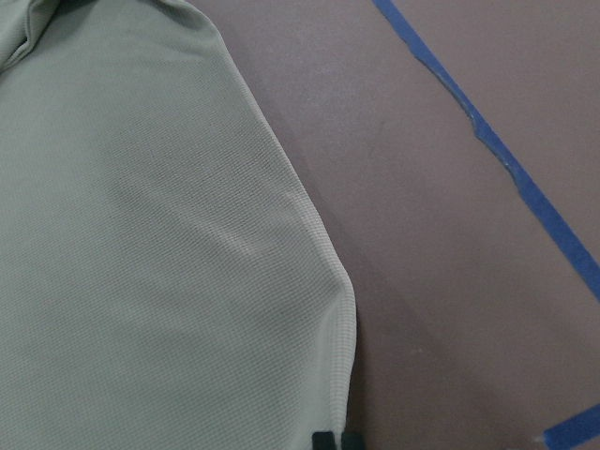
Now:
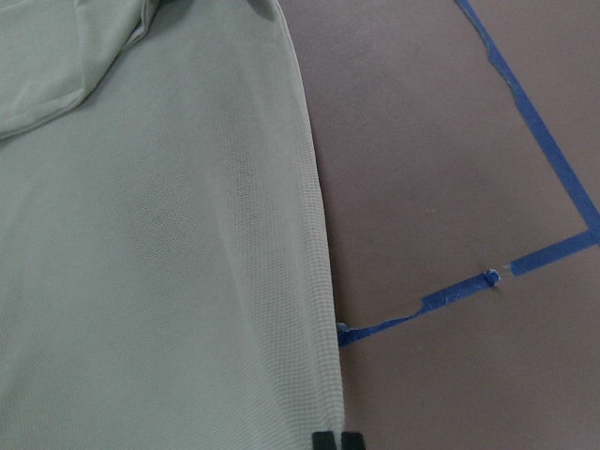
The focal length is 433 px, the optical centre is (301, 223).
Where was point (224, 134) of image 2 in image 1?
[131, 242]
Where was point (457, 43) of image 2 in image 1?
[432, 116]
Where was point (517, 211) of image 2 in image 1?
[542, 349]
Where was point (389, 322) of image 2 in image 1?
out of view
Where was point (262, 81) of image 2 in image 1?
[184, 170]
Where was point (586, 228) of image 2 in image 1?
out of view
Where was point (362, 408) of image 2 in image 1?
out of view
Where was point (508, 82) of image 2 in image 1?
[506, 164]
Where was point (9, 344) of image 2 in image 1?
out of view
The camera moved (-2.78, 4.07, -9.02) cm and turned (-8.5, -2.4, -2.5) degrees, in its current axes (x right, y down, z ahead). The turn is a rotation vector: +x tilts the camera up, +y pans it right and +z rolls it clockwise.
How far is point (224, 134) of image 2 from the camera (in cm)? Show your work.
Same point in image 1: (131, 242)
Lens distortion: small
With the camera's turn undone = (131, 242) rotated by (8.5, 2.4, 2.5) degrees = (151, 171)
Disparity in x = 151 - 224 = -73 px
Pixels from centre = 151 - 301 = -150 px
Depth = (focal length × move right - pixels from centre × move ahead) / disparity = (433 × (-2.78) - (-150) × (-9.02)) / (-73) = (-1203.74 - 1353) / (-73) = -2556.74 / (-73) = 35.0 cm
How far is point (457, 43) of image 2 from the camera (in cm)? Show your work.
Same point in image 1: (432, 116)
Lens distortion: small
With the camera's turn undone = (432, 116) rotated by (8.5, 2.4, 2.5) degrees = (465, 49)
Disparity in x = 465 - 457 = 8 px, too small to triangulate
Depth ≈ 32.3 cm
